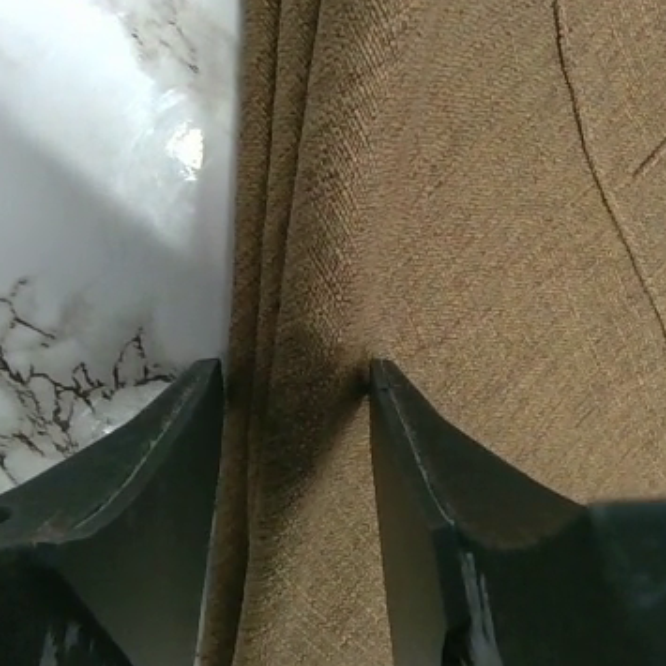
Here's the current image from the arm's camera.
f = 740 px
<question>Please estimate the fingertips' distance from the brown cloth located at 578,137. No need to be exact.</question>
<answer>I estimate 0.09m.</answer>
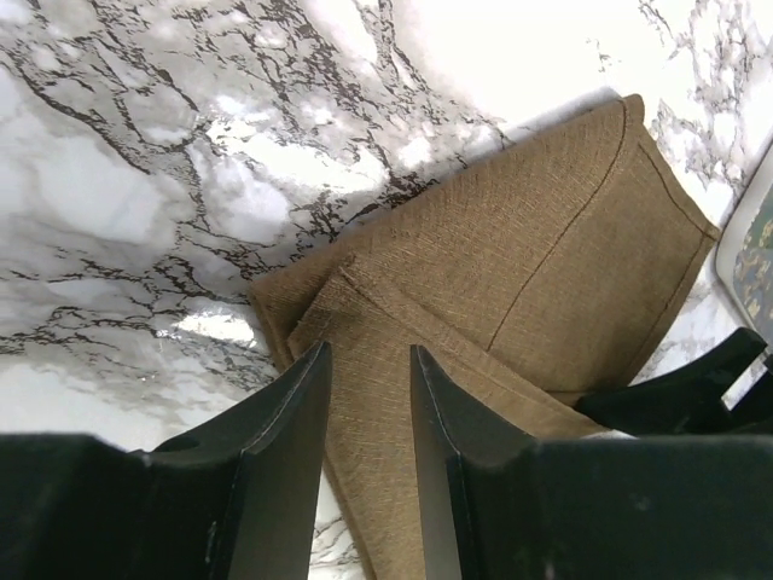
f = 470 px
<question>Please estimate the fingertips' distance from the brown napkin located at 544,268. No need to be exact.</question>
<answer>I estimate 0.14m.</answer>
